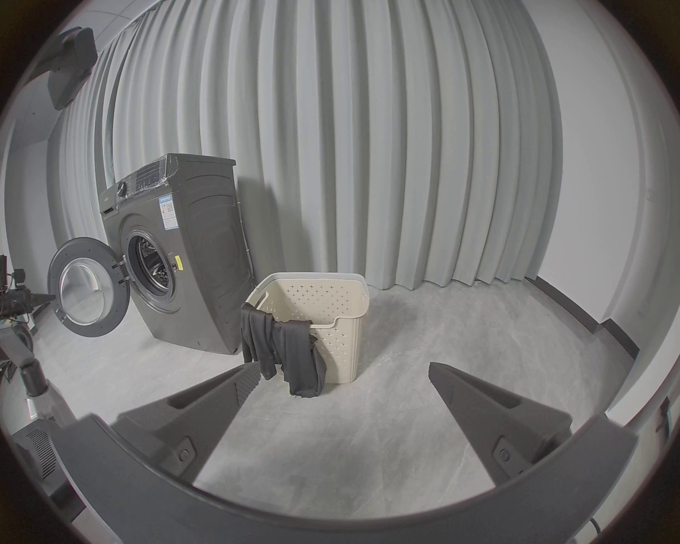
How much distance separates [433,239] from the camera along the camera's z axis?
112.1 centimetres

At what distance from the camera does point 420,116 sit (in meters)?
0.75

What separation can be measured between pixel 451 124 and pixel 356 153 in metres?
0.59

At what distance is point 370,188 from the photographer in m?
0.98

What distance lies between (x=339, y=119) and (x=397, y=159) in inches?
14.74

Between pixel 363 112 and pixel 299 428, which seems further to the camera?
pixel 363 112

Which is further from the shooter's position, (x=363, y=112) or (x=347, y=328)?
(x=363, y=112)

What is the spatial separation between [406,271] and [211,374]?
3.991 ft

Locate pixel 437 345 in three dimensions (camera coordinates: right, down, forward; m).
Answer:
(0.456, 0.351, 0.772)

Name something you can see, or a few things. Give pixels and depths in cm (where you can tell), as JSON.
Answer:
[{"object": "grey washing machine", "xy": [205, 233], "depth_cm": 58.8}, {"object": "cream laundry basket", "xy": [340, 312]}, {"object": "dark grey garment", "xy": [283, 347], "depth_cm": 50.2}]

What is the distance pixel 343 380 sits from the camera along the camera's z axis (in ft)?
2.04

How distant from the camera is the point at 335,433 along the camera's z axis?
0.47m

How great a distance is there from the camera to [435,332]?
0.86 meters

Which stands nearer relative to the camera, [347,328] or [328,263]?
[347,328]

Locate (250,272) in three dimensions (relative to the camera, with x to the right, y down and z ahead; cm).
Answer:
(-49.3, 0.4, 94.1)

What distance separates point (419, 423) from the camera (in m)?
0.47

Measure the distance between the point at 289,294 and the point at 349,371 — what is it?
1.263ft

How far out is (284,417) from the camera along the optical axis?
51.1 centimetres
